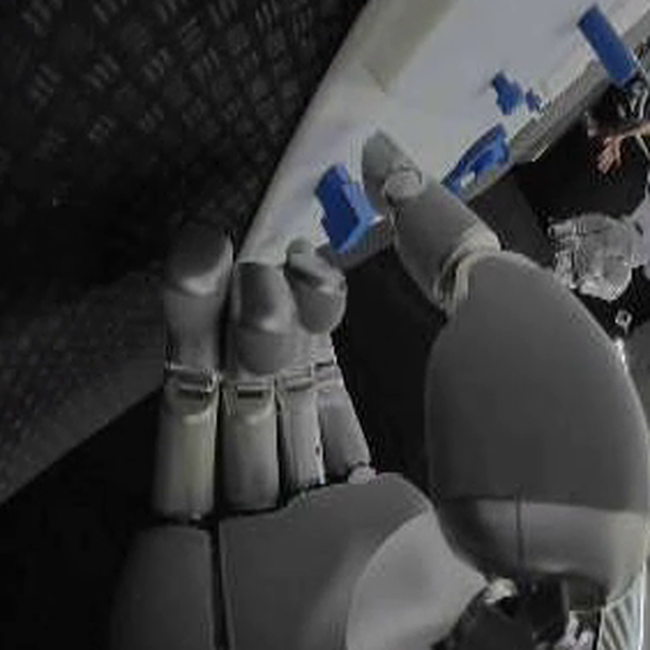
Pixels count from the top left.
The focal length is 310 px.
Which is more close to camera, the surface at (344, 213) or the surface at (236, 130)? the surface at (236, 130)
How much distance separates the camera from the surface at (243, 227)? It's roughly 0.128 meters from the lens.
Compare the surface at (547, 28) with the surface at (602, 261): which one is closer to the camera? That would be the surface at (547, 28).
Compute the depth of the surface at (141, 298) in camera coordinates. 0.113 meters or so.
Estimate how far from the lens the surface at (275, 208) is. 0.122 meters from the camera.
